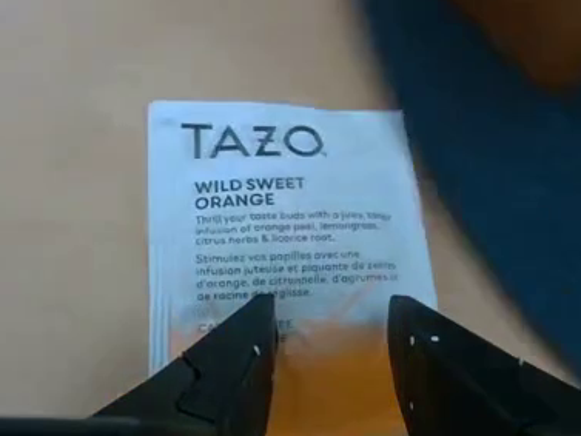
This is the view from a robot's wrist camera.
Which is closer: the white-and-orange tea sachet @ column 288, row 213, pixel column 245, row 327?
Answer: pixel column 245, row 327
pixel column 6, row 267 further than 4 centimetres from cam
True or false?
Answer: true
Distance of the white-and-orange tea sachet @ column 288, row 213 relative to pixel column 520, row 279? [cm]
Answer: 6.1 centimetres
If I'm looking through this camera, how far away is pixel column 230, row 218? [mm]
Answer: 122 millimetres
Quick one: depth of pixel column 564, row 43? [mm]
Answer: 145 millimetres
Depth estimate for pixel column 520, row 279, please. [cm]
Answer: 12.8 centimetres
